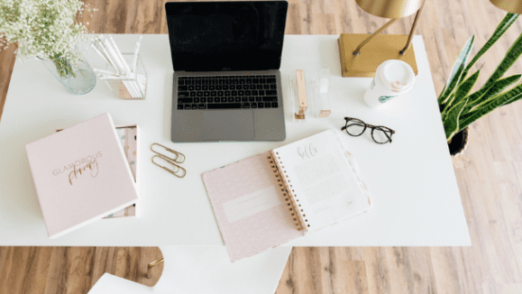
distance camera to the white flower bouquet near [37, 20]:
0.926 metres
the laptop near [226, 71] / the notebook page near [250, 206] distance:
0.385 metres
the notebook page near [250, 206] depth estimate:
1.034 metres
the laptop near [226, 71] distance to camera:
1.167 metres
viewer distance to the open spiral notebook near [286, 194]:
1.036 metres
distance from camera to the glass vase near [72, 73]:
1.091 metres
